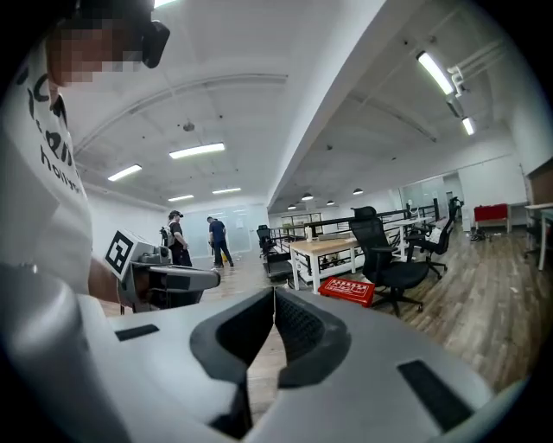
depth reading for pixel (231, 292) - 209 cm
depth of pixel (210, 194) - 589 cm
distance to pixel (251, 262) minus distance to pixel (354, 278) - 214 cm
